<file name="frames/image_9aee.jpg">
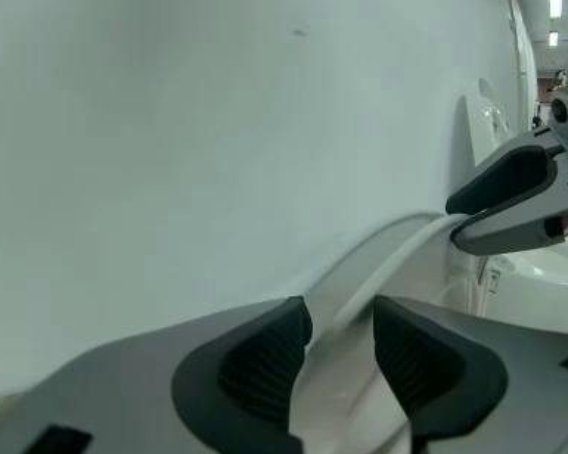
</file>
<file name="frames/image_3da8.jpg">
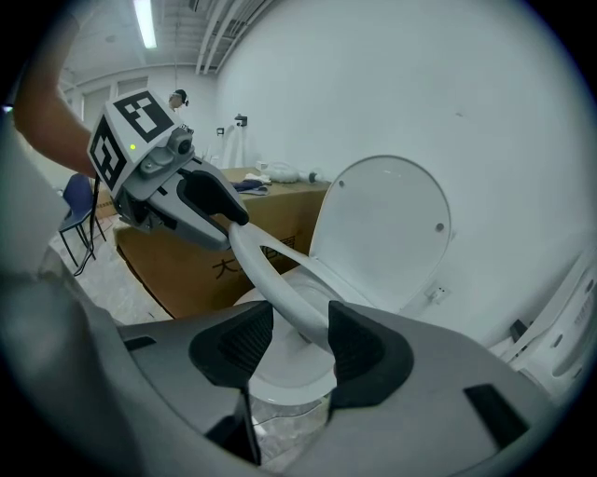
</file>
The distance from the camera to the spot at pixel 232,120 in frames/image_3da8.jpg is one hundred fifty-four centimetres.
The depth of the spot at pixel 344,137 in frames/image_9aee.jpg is thirty-eight centimetres.
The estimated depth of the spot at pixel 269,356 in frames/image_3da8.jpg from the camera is forty-one centimetres.
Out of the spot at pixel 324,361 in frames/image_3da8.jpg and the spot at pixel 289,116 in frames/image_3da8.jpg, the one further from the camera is the spot at pixel 289,116 in frames/image_3da8.jpg.
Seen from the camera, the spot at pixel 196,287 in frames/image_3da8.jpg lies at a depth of forty-one centimetres.
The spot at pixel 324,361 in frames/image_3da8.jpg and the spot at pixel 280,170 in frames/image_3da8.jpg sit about eighty-one centimetres from each other.
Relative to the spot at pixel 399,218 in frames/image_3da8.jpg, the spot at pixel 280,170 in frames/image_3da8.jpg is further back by thirty-two centimetres.
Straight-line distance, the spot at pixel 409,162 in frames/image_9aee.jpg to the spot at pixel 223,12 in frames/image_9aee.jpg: fifty-two centimetres.
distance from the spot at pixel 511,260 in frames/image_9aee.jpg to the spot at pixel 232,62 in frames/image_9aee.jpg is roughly ninety-one centimetres
